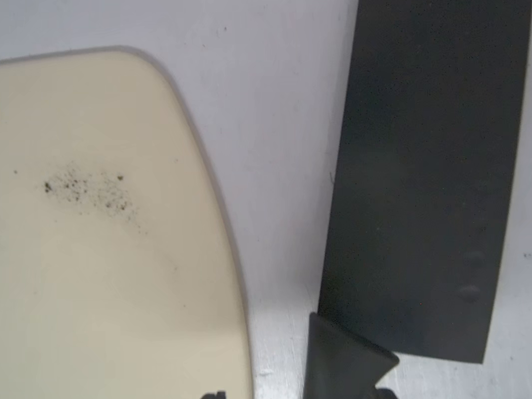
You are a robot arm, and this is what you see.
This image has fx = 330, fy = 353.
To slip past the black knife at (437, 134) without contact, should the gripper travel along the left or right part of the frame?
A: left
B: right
A
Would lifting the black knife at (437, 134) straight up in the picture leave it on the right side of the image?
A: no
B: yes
B
